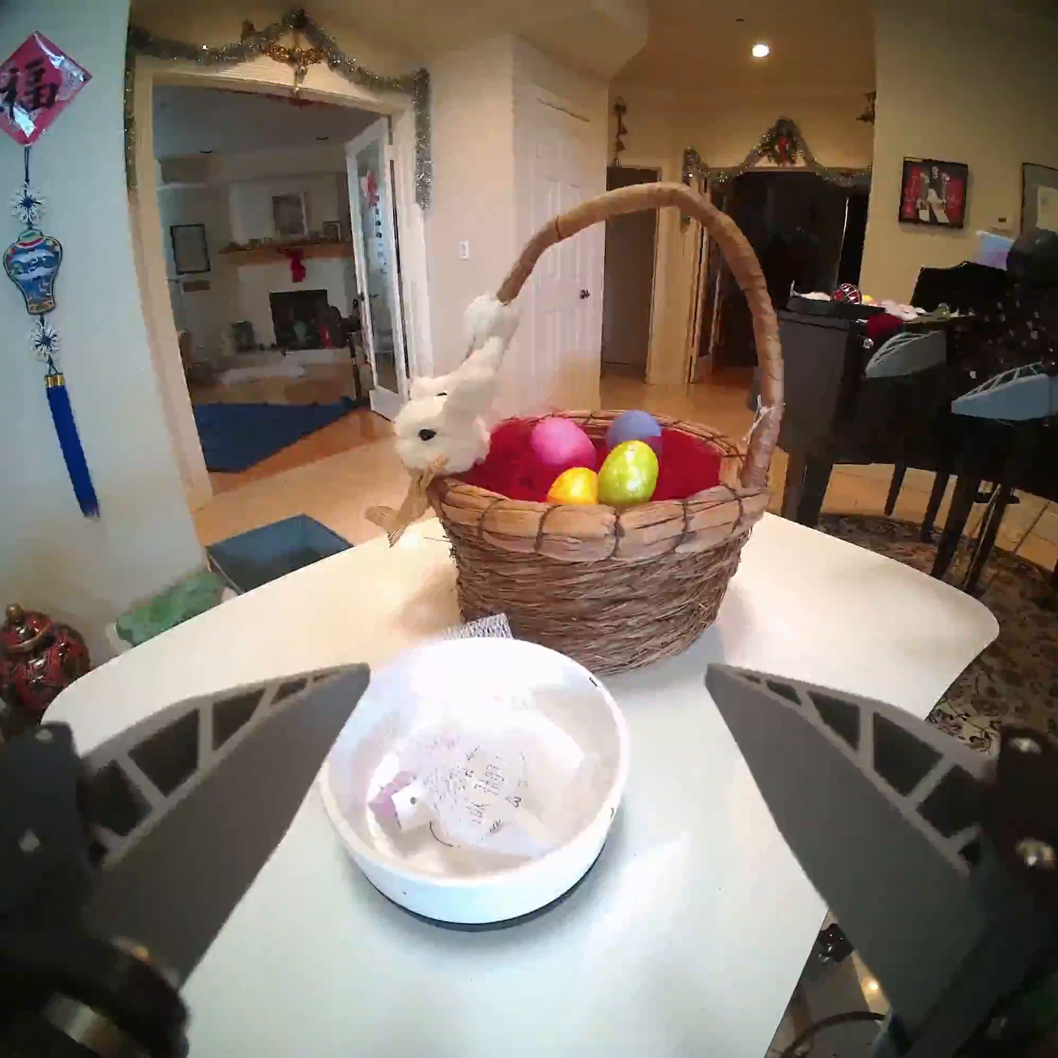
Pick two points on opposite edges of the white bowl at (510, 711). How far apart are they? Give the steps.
Real size ≈ 13.7 cm
Edge pixels: (408, 909), (545, 648)
Apparent size = √((545 - 408)² + (909 - 648)²) = 295 px
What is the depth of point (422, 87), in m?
2.660
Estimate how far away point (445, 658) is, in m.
0.281
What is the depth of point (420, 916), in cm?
20.3
